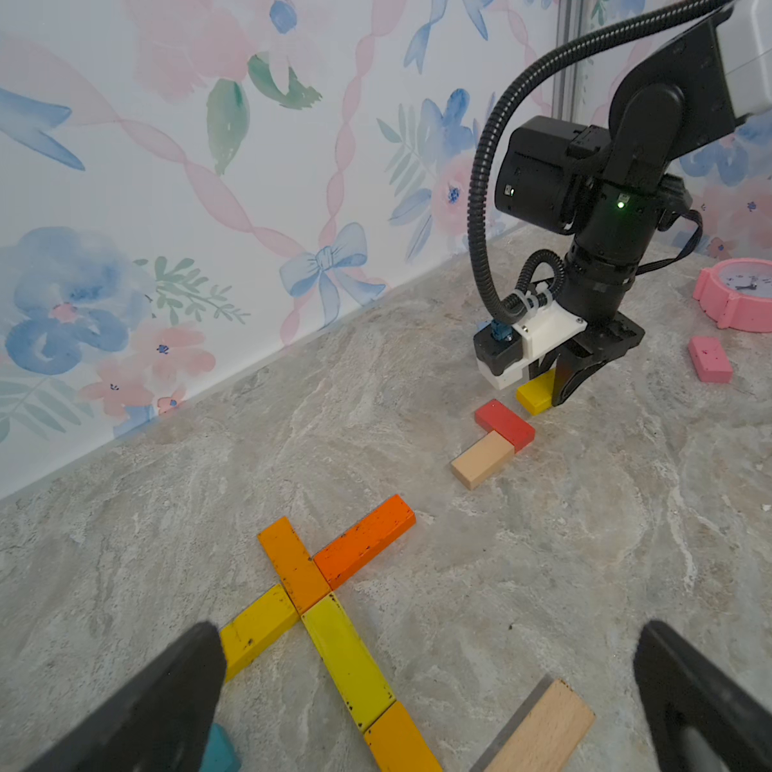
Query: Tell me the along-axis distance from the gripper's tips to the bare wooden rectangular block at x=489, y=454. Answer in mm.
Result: The bare wooden rectangular block at x=489, y=454 is 288 mm ahead.
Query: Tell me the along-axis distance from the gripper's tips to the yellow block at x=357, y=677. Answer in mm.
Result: The yellow block at x=357, y=677 is 120 mm ahead.
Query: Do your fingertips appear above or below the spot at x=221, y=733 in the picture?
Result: The fingertips appear above the spot at x=221, y=733 in the picture.
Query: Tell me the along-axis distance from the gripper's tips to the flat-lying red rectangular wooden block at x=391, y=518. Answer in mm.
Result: The flat-lying red rectangular wooden block at x=391, y=518 is 231 mm ahead.
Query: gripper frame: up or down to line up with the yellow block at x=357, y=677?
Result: In gripper coordinates, the vertical direction toward the yellow block at x=357, y=677 is down.
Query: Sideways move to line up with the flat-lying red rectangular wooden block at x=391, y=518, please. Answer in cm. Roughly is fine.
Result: Best guess: 4 cm to the left.
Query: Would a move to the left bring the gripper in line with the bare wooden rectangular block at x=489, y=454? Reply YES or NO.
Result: NO
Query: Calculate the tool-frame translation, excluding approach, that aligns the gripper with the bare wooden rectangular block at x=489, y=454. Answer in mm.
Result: The sideways and vertical offset from the gripper's axis to the bare wooden rectangular block at x=489, y=454 is 56 mm to the right and 154 mm down.
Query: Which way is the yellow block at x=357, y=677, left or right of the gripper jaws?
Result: I'd say left.
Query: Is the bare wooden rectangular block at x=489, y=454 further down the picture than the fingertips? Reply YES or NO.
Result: NO.
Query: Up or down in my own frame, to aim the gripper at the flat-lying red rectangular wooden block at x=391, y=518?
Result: For pointing at the flat-lying red rectangular wooden block at x=391, y=518, the required vertical shift in gripper coordinates is down.
